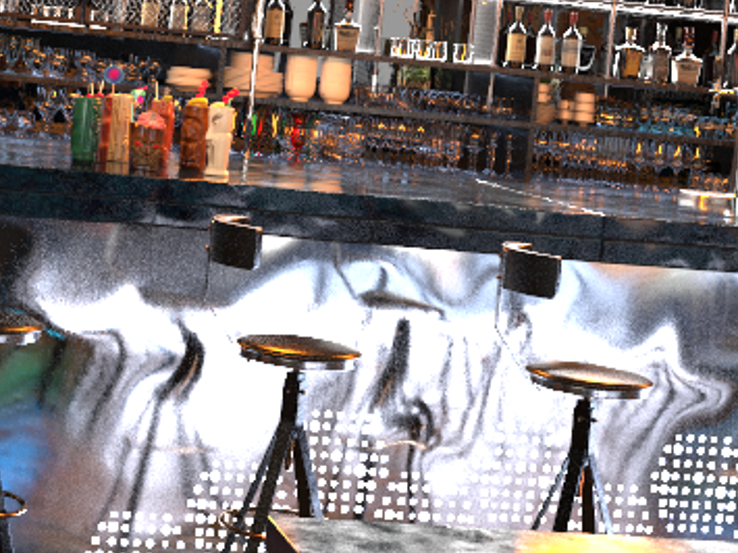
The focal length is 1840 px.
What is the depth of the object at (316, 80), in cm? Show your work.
Opposite edges: (283, 76), (352, 76)
True span ≈ 31.7 cm
Span in pixels = 352 − 283 = 69 px
Depth = focal length × true span ÷ span in pixels = 1840 × 31.7 ÷ 69 = 845.3 cm
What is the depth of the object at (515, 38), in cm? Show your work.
Opposite edges: (519, 9), (514, 67)
True span ≈ 27.8 cm
Span in pixels = √((519 − 514)² + (67 − 9)²) = 58 px
Depth = focal length × true span ÷ span in pixels = 1840 × 27.8 ÷ 58 = 881.9 cm
